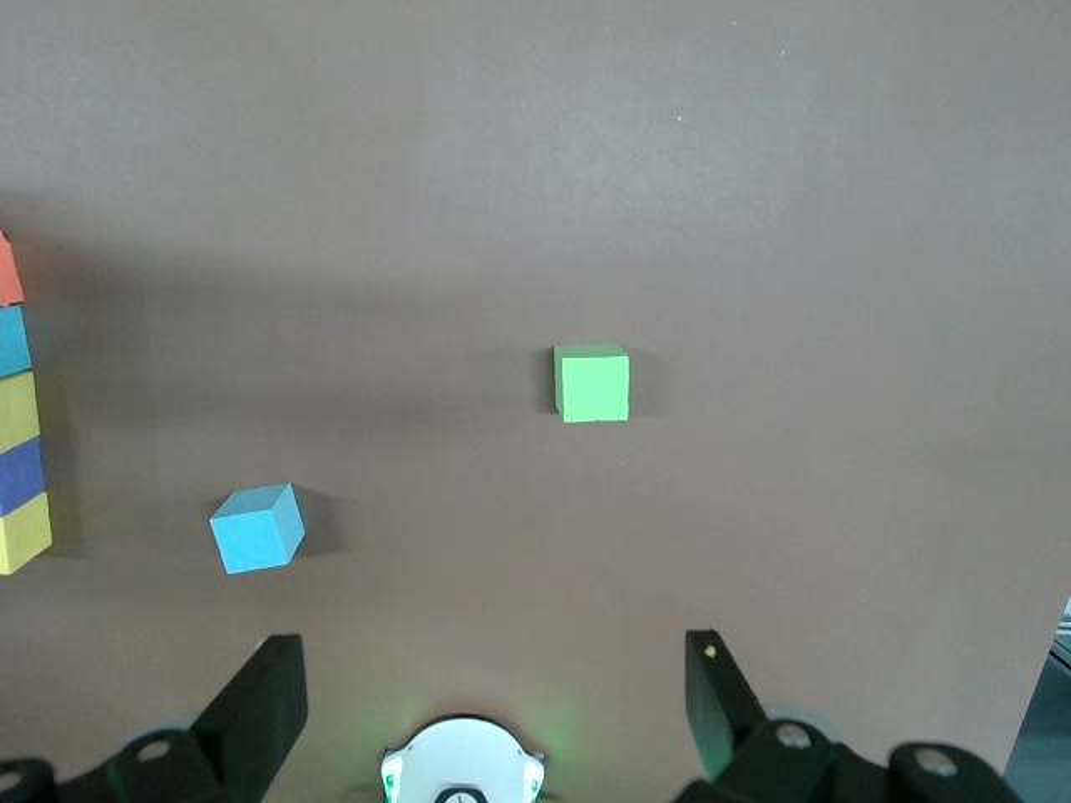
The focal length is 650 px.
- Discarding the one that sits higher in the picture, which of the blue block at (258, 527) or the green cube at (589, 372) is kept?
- the blue block
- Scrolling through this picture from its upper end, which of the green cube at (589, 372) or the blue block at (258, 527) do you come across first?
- the green cube
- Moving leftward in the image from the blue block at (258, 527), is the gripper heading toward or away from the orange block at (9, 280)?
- toward
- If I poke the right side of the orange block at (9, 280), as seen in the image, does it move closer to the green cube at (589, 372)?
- no
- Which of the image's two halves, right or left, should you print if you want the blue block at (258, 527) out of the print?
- right
